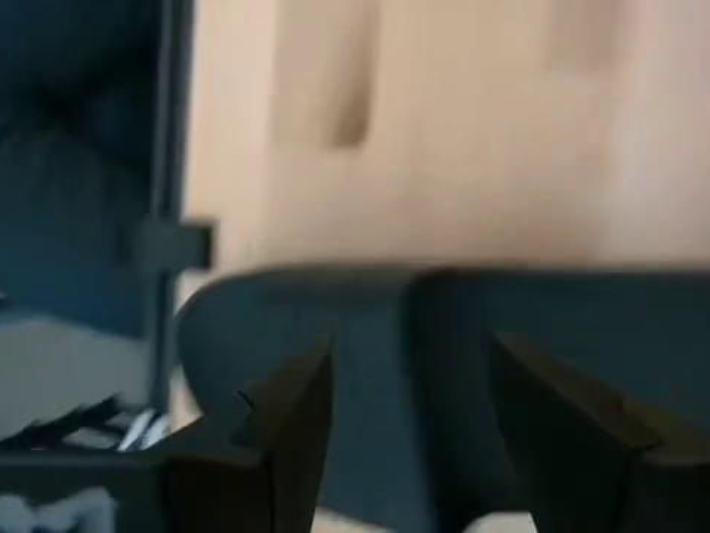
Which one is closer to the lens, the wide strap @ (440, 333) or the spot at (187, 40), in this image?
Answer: The wide strap @ (440, 333).
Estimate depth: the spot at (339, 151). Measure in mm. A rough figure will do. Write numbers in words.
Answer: Two hundred seven millimetres.
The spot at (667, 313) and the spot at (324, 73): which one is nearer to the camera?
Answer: The spot at (667, 313).
